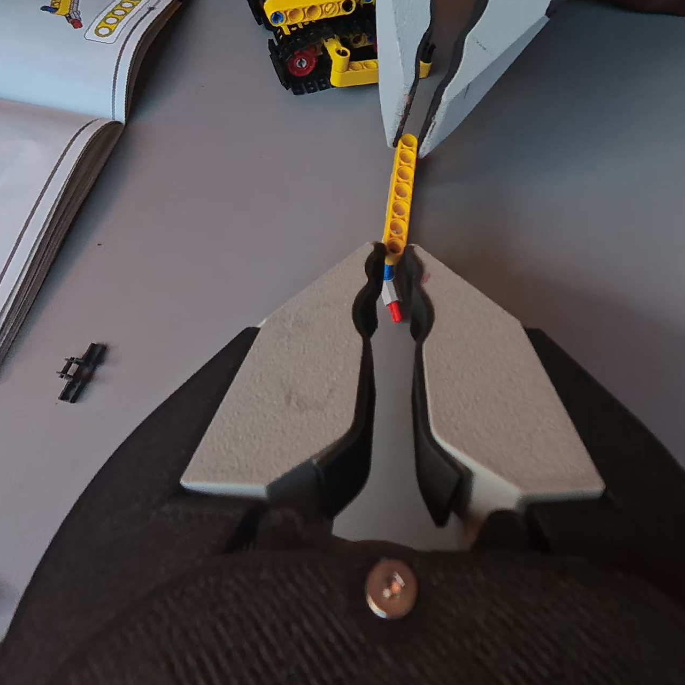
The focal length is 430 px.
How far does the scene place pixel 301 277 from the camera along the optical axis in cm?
17.8

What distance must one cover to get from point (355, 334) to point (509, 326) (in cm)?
3.4

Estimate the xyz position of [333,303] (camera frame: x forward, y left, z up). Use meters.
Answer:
(0.104, 0.001, 0.010)

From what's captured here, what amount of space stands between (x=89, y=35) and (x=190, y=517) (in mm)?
229

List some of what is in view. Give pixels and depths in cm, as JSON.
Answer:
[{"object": "grey table", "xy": [226, 197], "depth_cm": 19.0}]

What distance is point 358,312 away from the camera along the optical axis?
10.2 cm

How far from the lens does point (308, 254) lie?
18.1cm

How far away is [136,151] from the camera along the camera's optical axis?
0.198 metres

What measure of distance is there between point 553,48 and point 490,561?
0.273 m

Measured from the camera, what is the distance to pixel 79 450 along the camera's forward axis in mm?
162

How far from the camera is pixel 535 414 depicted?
0.074 metres

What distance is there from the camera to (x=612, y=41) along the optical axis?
21.6 cm

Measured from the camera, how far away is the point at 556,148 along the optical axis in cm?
19.4

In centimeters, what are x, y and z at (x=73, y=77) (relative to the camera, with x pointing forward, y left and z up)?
(19.6, 11.9, 12.1)
